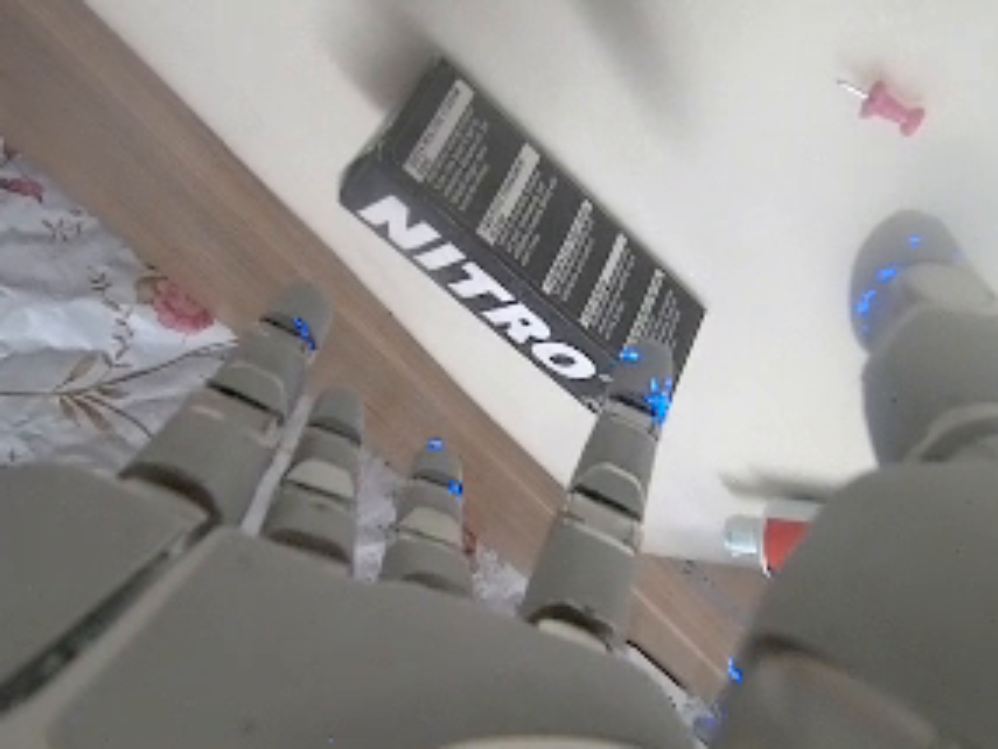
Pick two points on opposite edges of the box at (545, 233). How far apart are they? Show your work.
True span ~ 5.2 cm
Opposite edges: (476, 312), (583, 191)
Apparent span = sqrt((583 - 476)**2 + (312 - 191)**2) = 162 px
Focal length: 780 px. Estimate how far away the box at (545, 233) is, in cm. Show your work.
Depth = focal length * true span / apparent span = 780 * 5.2 / 162 = 25.0 cm
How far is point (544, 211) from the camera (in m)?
0.257
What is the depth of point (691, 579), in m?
0.581
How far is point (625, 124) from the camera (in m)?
0.238
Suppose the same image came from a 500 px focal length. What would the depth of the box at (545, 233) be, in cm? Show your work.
Depth = focal length * true span / apparent span = 500 * 5.2 / 162 = 16.0 cm
